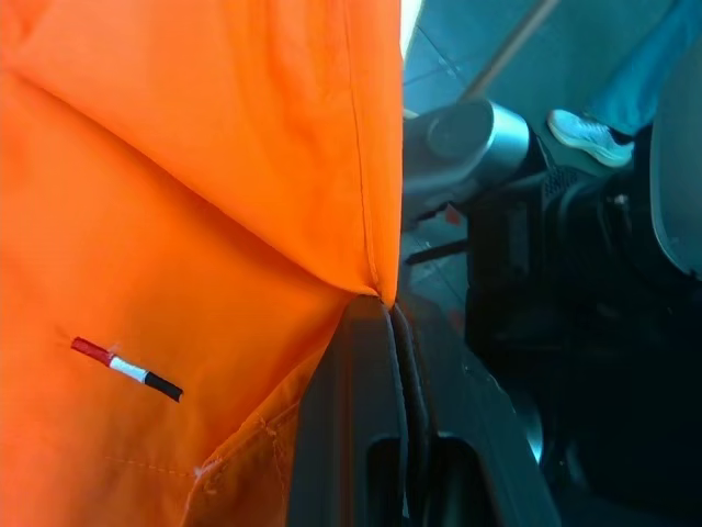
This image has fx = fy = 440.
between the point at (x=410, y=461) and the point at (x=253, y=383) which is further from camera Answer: point at (x=253, y=383)
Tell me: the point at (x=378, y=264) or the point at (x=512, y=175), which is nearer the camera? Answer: point at (x=378, y=264)
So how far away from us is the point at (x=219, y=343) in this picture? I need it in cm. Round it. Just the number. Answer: 10
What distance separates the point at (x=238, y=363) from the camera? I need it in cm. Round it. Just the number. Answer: 10
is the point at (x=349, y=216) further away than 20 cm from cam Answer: No.
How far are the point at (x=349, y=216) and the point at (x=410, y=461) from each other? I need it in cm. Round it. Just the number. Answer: 5
